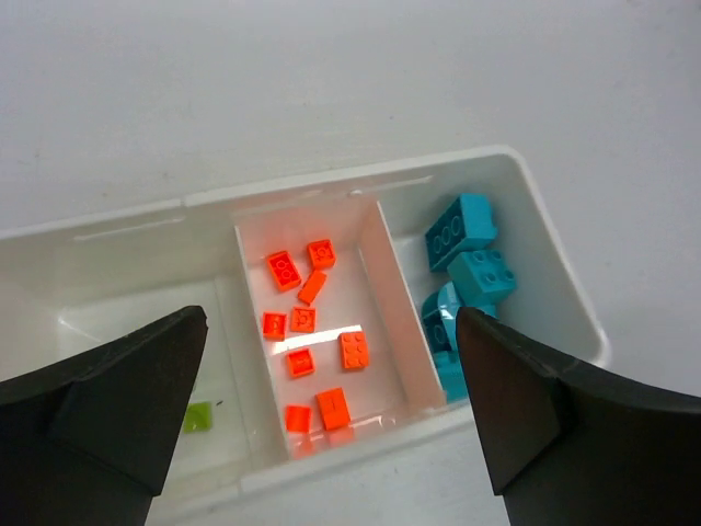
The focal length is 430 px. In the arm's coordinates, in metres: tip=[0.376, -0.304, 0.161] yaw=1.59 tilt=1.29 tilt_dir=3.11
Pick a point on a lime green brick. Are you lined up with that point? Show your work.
Lime green brick: pixel (198, 415)
Spot straight below the gripper: (308, 378)
Offset right in the image ≈ -0.066 m
Offset up in the image ≈ -0.025 m
Image right, in the arm's axes = (cos(yaw), sin(yaw)) = (cos(1.59), sin(1.59)) = (-0.019, 1.000)
Image up, in the arm's axes = (-sin(yaw), cos(yaw)) = (-1.000, -0.019)
Move = offset right × image right + offset up × image up = -0.066 × (-0.019, 1.000) + (-0.025) × (-1.000, -0.019) = (0.026, -0.066) m
Goal = tip + move = (0.376, -0.304) + (0.026, -0.066) = (0.402, -0.370) m
Distance to move = √(0.026² + (-0.066)²) = 0.071 m
Lined up (within 0.02 m)? 0.071 ≥ 0.02, so no
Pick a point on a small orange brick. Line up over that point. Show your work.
Small orange brick: pixel (354, 345)
Spot straight below the gripper: (308, 378)
Offset right in the image ≈ 0.029 m
Offset up in the image ≈ 0.021 m
Image right, in the arm's axes = (cos(yaw), sin(yaw)) = (cos(1.59), sin(1.59)) = (-0.019, 1.000)
Image up, in the arm's axes = (-sin(yaw), cos(yaw)) = (-1.000, -0.019)
Move = offset right × image right + offset up × image up = 0.029 × (-0.019, 1.000) + 0.021 × (-1.000, -0.019) = (-0.022, 0.029) m
Goal = tip + move = (0.376, -0.304) + (-0.022, 0.029) = (0.354, -0.275) m
Distance to move = √((-0.022)² + 0.029²) = 0.036 m
Already lined up (within 0.02 m)? 0.036 ≥ 0.02, so no
